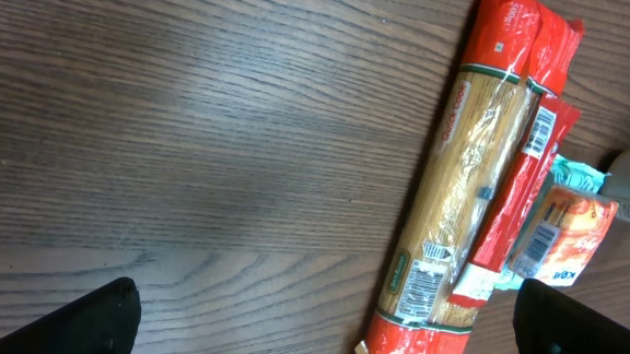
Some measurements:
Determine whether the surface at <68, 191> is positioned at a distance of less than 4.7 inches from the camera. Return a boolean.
False
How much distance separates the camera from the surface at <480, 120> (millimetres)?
228
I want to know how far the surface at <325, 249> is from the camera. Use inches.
9.7
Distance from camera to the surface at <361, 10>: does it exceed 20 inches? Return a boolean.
False
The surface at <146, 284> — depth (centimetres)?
21.0
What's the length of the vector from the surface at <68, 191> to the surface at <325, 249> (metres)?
0.154
